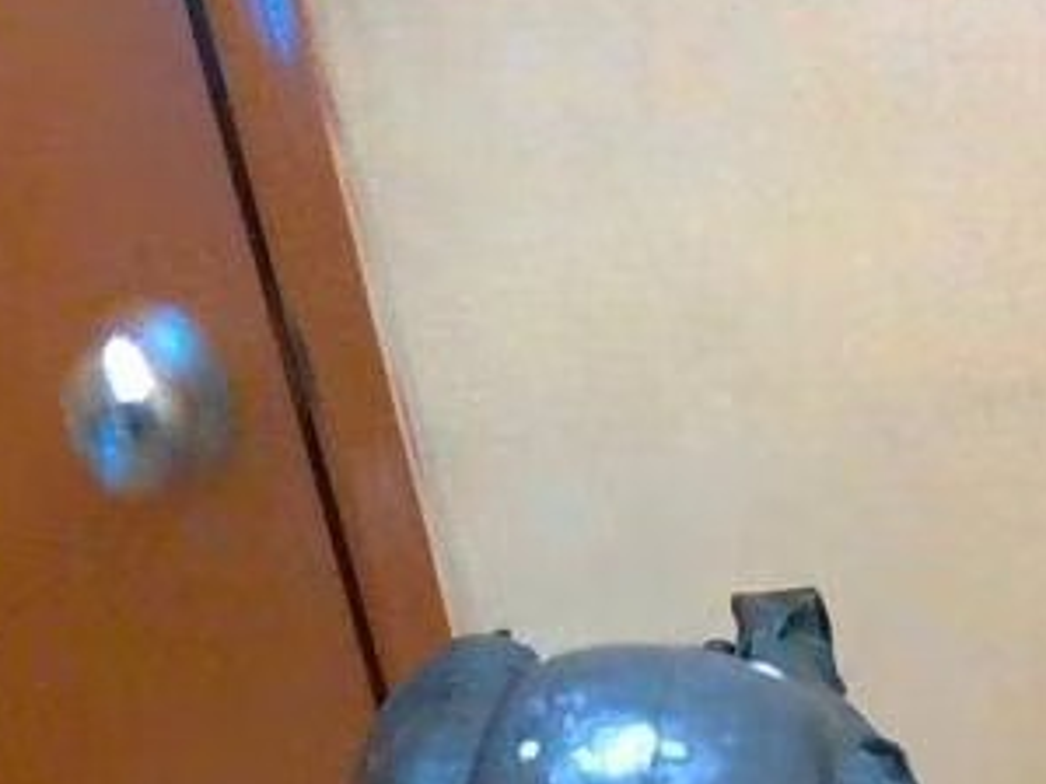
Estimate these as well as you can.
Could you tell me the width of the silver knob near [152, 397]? My estimate is 6.4 cm.
